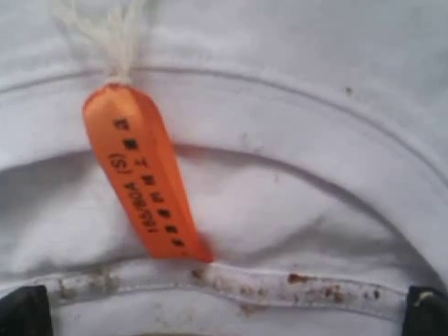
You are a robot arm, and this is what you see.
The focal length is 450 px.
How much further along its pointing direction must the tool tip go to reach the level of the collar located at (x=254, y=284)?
~0.009 m
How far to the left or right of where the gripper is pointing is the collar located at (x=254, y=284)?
Right: 0.006 m
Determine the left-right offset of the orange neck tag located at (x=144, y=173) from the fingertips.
Left: 0.021 m
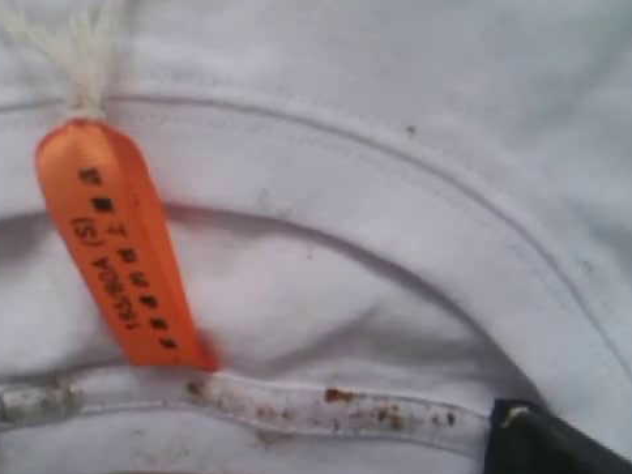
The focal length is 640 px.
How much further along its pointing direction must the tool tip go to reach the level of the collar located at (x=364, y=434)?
~0.011 m
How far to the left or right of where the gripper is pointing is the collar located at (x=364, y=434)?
Right: 0.025 m
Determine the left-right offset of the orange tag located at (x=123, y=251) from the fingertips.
Left: 0.020 m
